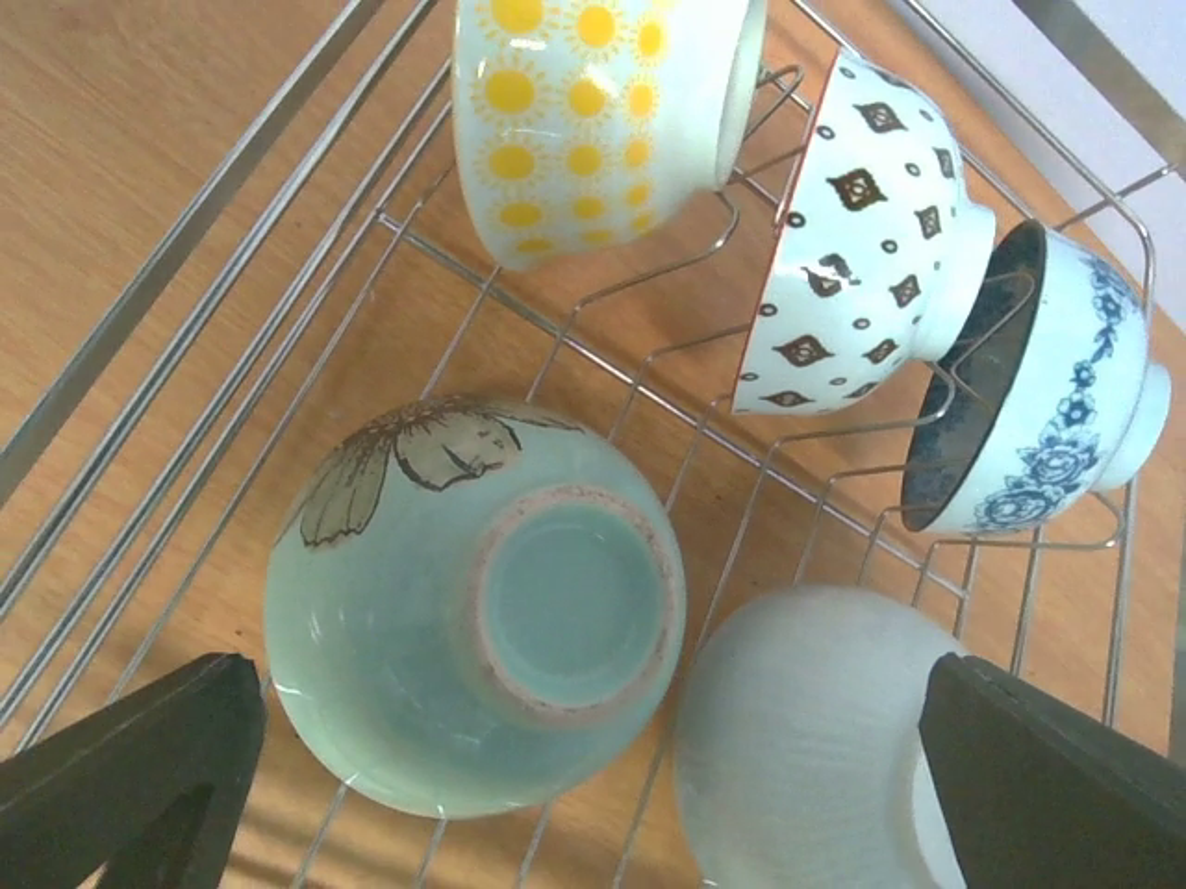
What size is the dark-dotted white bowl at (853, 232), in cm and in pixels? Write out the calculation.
Actual span ≈ 8.9 cm
Opposite edges: (821, 412), (931, 101)
Span in pixels = √((931 - 821)² + (412 - 101)²) = 330 px
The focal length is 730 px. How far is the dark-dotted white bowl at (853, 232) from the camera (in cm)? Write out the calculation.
Distance from the camera = focal length · actual span / span in pixels = 730 · 8.9 / 330 = 19.7 cm
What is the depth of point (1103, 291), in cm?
21.4
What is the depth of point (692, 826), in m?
0.221
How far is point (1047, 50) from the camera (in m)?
0.390
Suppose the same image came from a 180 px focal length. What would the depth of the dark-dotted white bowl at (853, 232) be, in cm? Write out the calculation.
Distance from the camera = focal length · actual span / span in pixels = 180 · 8.9 / 330 = 4.9 cm
